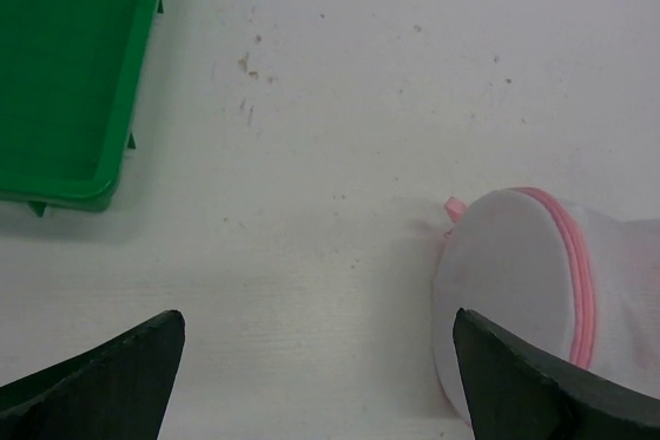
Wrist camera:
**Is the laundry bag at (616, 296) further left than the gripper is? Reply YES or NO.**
NO

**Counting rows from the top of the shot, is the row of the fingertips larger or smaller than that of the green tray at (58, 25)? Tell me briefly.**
The row number is larger for the fingertips.

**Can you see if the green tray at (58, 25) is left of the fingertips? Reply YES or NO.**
YES

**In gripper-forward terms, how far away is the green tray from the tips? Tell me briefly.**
Something like 27.3cm.

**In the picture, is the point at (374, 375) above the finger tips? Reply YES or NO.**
NO.

